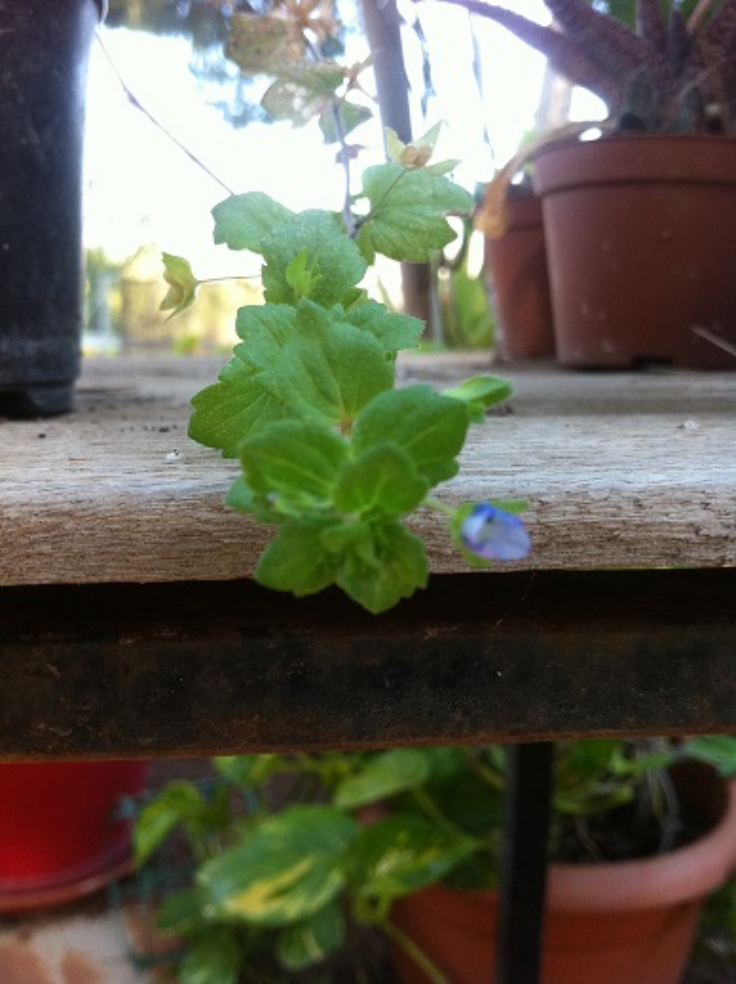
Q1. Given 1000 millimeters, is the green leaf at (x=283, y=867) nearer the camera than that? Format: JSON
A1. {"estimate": true}

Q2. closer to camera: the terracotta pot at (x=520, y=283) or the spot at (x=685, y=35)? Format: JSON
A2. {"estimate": "spot at (x=685, y=35)"}

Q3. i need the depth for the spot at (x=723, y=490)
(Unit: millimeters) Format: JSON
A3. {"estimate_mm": 322}

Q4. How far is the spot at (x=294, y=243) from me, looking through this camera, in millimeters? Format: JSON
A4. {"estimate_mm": 326}

